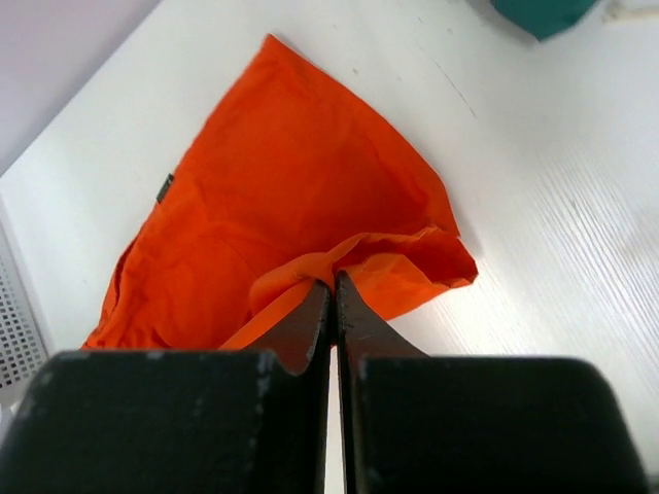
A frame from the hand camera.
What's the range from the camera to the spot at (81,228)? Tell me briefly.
The distance from the camera to the spot at (81,228) is 23.9 inches.
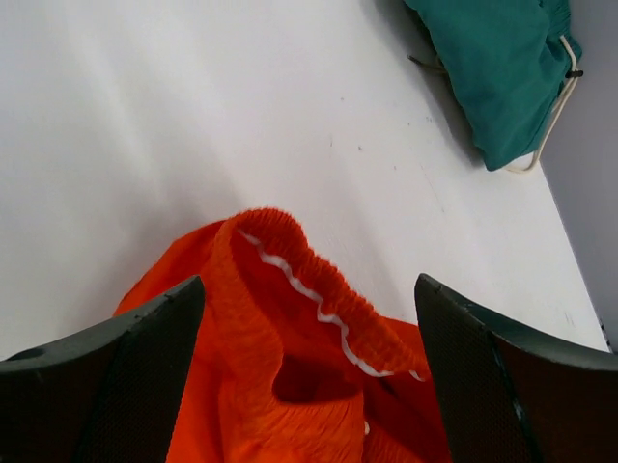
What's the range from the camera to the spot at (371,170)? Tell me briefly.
The distance from the camera to the spot at (371,170) is 15.5 inches.
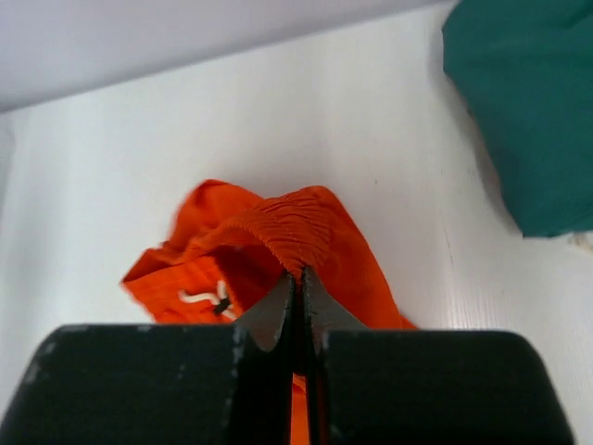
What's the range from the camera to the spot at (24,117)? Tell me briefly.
The distance from the camera to the spot at (24,117) is 25.6 inches.
